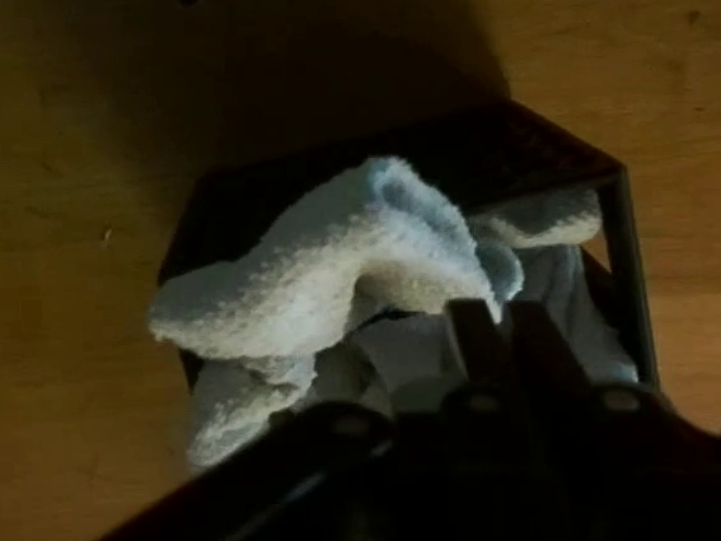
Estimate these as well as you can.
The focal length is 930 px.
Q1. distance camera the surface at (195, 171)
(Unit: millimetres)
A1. 382mm, roughly.

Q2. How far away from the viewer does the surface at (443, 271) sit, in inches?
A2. About 8.8in.

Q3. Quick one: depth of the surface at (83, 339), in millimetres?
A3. Somewhere near 402mm.

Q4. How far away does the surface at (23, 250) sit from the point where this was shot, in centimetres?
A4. That's 38.7cm.

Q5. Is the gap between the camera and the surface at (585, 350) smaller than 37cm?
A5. Yes.

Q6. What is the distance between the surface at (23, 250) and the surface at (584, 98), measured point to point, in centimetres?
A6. I get 24.2cm.

